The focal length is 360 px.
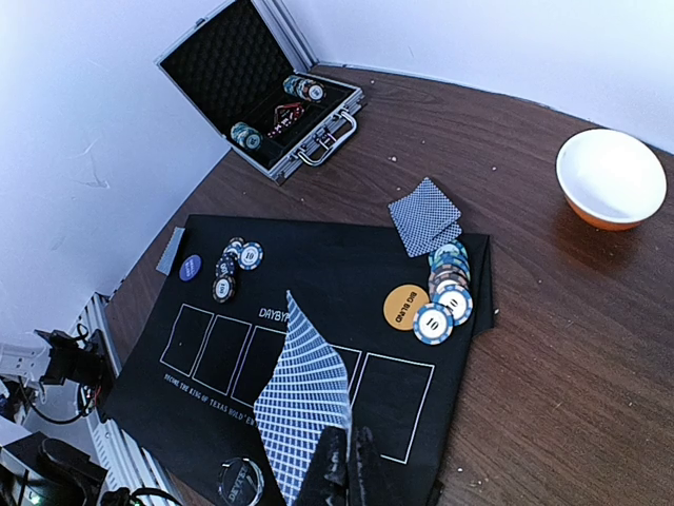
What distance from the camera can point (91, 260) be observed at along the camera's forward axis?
0.640m

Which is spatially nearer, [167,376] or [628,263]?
[628,263]

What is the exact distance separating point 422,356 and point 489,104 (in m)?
0.358

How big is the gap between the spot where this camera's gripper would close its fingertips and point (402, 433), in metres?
0.234

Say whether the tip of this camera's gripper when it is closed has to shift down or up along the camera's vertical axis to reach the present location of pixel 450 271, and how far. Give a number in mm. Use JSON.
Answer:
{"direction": "up", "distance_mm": 34}

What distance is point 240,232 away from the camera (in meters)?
0.517

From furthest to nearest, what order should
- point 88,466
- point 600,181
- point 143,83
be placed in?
point 143,83, point 600,181, point 88,466

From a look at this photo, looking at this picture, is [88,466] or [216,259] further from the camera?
[216,259]

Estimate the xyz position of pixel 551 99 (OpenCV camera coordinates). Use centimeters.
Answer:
(28.4, -20.4, 40.0)

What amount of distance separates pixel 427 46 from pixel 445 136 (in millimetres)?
173

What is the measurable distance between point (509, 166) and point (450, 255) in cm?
14.7

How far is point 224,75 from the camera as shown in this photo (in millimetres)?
582

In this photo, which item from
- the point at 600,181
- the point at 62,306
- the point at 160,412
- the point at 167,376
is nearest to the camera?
the point at 600,181

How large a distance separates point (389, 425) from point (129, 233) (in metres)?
0.655

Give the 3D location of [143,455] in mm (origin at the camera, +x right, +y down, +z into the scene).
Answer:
(-286, 296, 402)

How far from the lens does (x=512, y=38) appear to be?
14.53 inches

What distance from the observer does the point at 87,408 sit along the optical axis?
496 mm

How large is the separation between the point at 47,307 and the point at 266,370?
61.2 centimetres

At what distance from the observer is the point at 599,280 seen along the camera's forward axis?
28.3cm

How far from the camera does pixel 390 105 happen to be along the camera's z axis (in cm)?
53.5

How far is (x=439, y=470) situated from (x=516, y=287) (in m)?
0.186

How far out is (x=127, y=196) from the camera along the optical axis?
2.100ft

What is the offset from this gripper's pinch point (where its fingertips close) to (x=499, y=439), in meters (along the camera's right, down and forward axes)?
(0.135, 0.108, 0.167)

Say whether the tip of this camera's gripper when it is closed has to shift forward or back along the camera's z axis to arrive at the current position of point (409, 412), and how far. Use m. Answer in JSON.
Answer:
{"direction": "forward", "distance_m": 0.208}

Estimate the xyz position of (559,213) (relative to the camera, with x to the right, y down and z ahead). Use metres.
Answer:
(0.233, -0.039, 0.333)

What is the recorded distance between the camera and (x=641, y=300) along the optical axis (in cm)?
25.3

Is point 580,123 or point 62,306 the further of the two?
point 62,306
